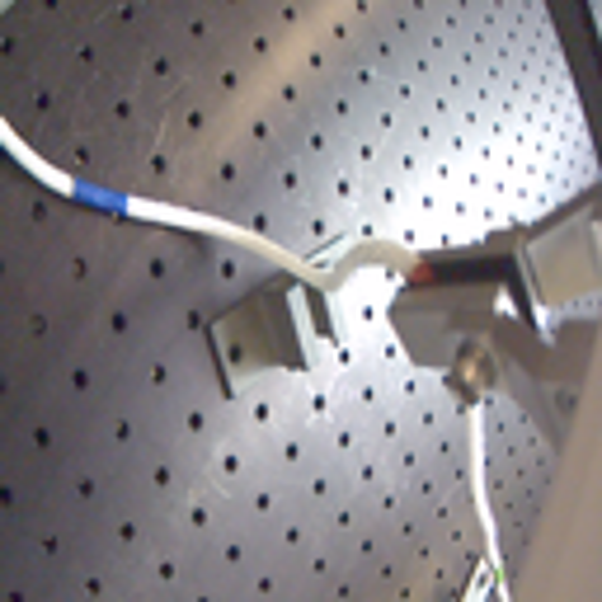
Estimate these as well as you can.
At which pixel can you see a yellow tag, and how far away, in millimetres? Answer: not found
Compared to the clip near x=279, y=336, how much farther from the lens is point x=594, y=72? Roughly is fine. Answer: around 1868 millimetres
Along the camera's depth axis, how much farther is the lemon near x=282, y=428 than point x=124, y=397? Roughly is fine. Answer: not in the image
